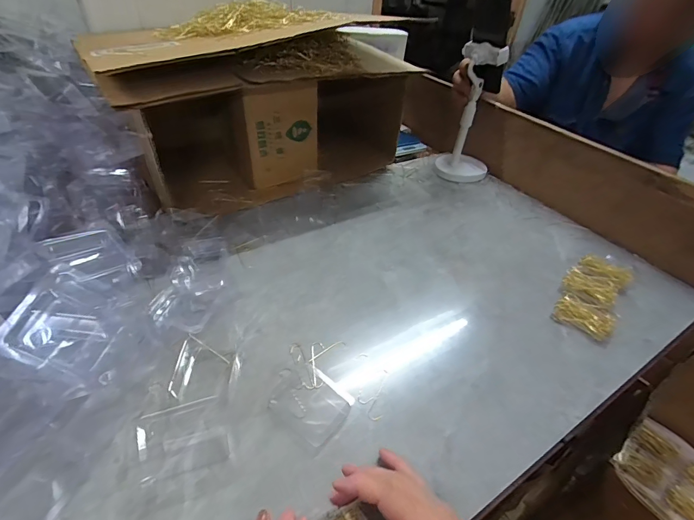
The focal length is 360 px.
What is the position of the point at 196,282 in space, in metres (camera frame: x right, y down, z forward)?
(-0.207, 0.030, 0.496)

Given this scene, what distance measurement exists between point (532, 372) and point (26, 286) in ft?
1.945

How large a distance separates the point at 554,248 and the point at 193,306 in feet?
2.030

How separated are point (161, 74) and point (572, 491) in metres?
0.818

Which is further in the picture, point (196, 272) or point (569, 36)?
point (569, 36)

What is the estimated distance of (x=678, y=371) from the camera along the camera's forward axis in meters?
0.638

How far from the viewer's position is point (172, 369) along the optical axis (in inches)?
16.34

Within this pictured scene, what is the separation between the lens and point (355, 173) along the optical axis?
33.87 inches

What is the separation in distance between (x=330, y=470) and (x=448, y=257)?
383mm

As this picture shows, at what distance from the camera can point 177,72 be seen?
0.519 metres

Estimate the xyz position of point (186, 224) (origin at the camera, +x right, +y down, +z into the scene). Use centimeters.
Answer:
(-24.7, -5.5, 55.7)

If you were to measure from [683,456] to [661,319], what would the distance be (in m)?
0.314

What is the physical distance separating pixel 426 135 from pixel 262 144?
0.608 m

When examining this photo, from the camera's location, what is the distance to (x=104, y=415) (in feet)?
1.222

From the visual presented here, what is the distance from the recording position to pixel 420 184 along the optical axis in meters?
0.826

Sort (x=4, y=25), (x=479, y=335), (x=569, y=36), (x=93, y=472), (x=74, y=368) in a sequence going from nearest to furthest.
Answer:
(x=93, y=472), (x=74, y=368), (x=479, y=335), (x=4, y=25), (x=569, y=36)

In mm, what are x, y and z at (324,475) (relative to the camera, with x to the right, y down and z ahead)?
(-21, 203, 342)

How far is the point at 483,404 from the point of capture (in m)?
0.408

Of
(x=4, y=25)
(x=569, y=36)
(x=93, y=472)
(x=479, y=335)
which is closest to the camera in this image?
(x=93, y=472)

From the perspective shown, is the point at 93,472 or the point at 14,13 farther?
the point at 14,13

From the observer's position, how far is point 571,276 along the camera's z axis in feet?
1.860

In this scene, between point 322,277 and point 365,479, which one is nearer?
point 365,479

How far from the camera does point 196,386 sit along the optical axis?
1.327 ft
